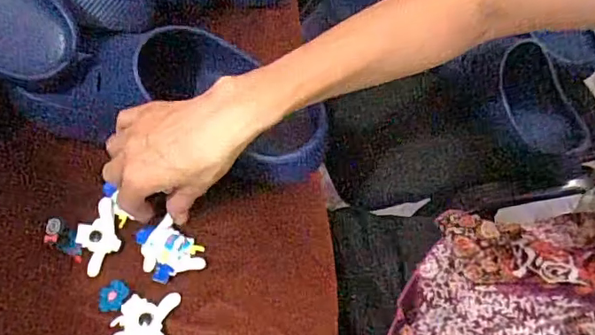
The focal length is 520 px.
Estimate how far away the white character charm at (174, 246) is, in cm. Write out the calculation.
Edge pixels: (168, 213), (201, 270)
True span ~ 5.3 cm
Span in pixels = sqrt((201 - 168)**2 + (270 - 213)**2) = 66 px
Distance from the camera = focal length * true span / span in pixels = 520 * 5.3 / 66 = 41.8 cm
